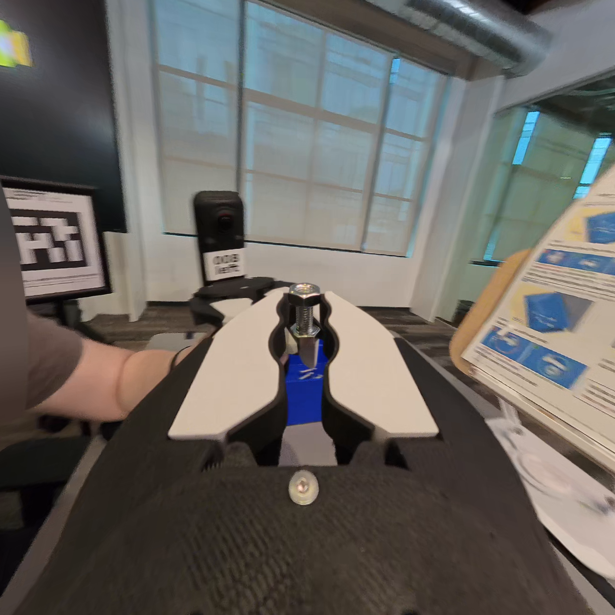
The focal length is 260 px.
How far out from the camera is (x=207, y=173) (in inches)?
99.98

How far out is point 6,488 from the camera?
0.401m

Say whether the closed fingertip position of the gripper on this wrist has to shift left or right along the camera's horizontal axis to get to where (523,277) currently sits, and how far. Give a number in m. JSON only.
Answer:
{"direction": "right", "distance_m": 0.353}

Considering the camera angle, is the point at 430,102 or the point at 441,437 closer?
the point at 441,437

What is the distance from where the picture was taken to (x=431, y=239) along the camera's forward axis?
3.399 m

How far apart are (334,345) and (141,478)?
0.209ft

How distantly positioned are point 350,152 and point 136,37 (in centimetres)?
204.8

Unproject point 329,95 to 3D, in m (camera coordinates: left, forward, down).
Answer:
(-0.224, 2.634, -2.160)

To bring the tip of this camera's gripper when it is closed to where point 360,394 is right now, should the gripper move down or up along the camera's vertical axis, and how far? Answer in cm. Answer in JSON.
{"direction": "down", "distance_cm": 3.1}

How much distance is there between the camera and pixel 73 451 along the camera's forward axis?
465 mm

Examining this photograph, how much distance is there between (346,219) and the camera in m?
3.114

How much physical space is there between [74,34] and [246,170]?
5.721 feet

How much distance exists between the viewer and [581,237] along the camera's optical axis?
379 mm

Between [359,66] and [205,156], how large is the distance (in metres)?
1.821

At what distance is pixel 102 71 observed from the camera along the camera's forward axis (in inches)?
39.58

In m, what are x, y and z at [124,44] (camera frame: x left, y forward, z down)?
(1.439, 2.032, -2.075)

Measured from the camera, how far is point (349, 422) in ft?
0.223

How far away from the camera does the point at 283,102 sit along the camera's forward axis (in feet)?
8.322

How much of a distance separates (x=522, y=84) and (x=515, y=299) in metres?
3.448

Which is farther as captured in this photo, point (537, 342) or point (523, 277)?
point (523, 277)

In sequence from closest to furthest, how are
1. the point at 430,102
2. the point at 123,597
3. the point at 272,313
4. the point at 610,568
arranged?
the point at 123,597
the point at 272,313
the point at 610,568
the point at 430,102

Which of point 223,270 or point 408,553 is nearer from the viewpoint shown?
point 408,553

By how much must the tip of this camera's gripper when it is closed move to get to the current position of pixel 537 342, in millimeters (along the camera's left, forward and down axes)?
(-337, 232, 57)

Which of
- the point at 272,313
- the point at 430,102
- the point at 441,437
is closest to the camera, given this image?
the point at 441,437

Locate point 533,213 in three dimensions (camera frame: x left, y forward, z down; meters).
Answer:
(-3.444, 3.932, -1.433)

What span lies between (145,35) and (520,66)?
329.3cm

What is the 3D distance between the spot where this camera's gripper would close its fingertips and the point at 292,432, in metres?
0.366
